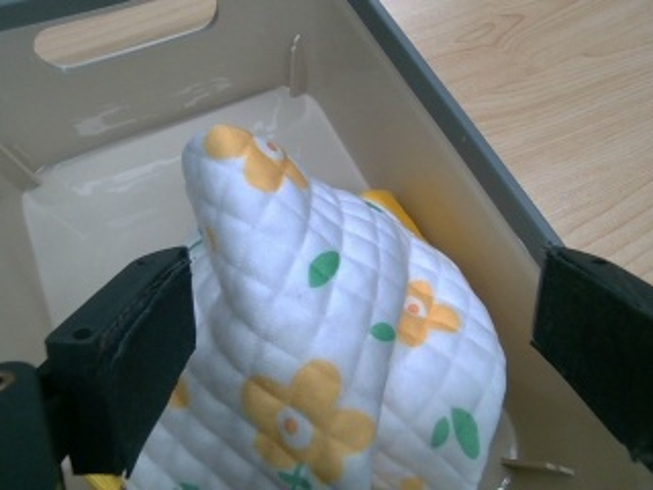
nearer of the spot at (649, 137) and the bin located at (456, 154): The bin located at (456, 154).
farthest of the spot at (123, 84) and the spot at (456, 278): The spot at (123, 84).
lens-to-spot at (625, 252) distance: 25 cm.
which nearer the spot at (143, 462) vs the spot at (190, 52): The spot at (143, 462).
